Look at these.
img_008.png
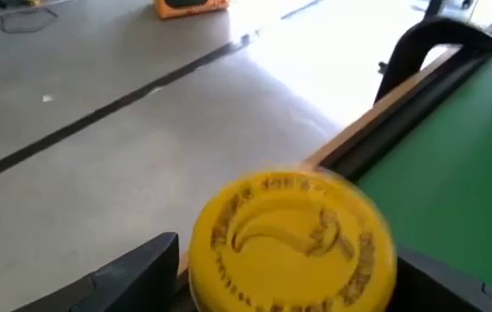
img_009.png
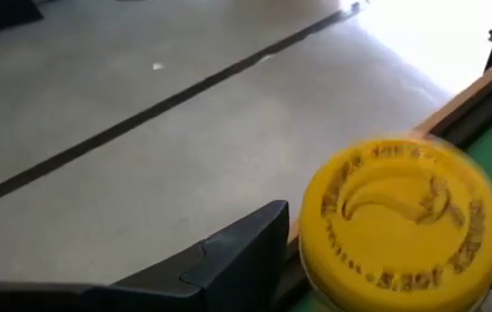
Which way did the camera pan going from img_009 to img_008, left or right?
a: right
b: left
a
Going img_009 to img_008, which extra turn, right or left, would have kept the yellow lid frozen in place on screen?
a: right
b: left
b
